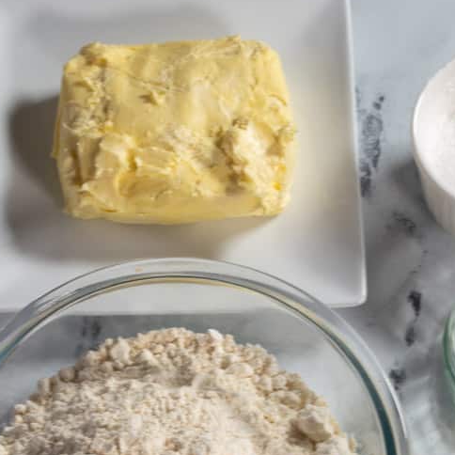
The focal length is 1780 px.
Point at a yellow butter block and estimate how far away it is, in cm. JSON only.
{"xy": [175, 132], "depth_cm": 79.0}
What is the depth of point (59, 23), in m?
0.842
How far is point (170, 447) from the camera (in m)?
0.717
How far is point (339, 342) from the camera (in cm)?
76.4
